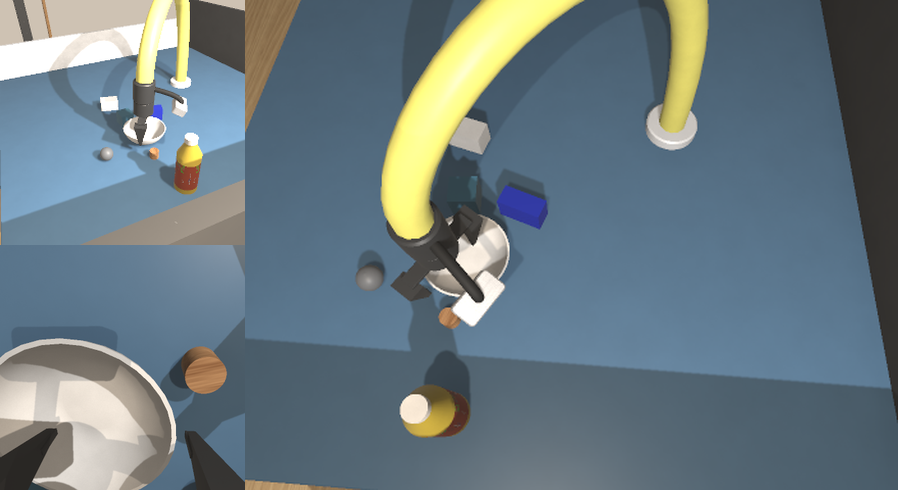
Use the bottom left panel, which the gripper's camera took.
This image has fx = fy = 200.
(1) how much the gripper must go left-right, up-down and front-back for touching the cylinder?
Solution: Travel 5.6 cm to the right, 4.6 cm up and 0.7 cm forward.
